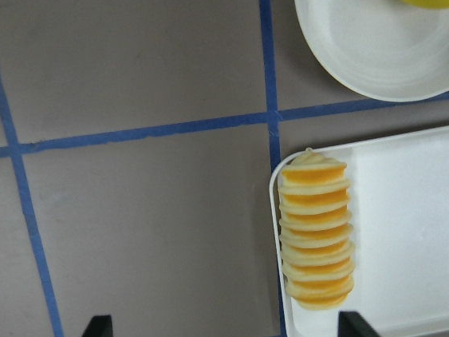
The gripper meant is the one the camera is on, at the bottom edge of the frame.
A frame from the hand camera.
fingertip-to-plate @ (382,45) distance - 11.5 in
